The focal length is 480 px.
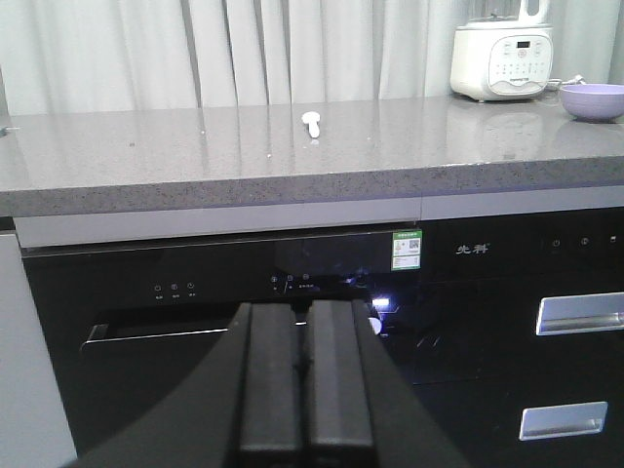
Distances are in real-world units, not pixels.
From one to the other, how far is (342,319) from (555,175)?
27.96 inches

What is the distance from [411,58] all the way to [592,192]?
0.654m

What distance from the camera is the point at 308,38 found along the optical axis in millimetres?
1210

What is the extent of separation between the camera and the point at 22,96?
123.2cm

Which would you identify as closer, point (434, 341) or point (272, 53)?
point (434, 341)

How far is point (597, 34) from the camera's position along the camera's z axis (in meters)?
1.258

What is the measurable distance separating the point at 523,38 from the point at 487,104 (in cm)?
15.4

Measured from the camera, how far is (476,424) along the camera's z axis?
2.941 feet

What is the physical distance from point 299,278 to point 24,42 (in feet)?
3.124

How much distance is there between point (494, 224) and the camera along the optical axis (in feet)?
2.458

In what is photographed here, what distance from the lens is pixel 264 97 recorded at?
126.0 centimetres

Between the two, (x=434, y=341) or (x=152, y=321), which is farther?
(x=434, y=341)

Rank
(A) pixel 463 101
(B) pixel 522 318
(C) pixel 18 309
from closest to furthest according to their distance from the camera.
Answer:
(C) pixel 18 309
(B) pixel 522 318
(A) pixel 463 101

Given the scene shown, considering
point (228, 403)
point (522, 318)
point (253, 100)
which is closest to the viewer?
point (228, 403)

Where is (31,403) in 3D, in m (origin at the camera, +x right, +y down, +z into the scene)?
(-0.430, 0.303, 0.783)

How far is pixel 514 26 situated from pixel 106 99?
0.993m

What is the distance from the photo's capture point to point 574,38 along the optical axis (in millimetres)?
1266

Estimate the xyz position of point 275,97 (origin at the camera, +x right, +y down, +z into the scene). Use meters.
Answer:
(-0.064, -0.305, 1.260)

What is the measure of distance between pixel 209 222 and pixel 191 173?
0.079 metres

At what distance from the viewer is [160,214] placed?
698 millimetres

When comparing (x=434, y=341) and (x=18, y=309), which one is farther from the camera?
(x=434, y=341)

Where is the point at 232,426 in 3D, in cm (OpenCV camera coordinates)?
(-1.0, 3.1, 7.2)

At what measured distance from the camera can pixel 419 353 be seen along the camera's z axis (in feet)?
2.709
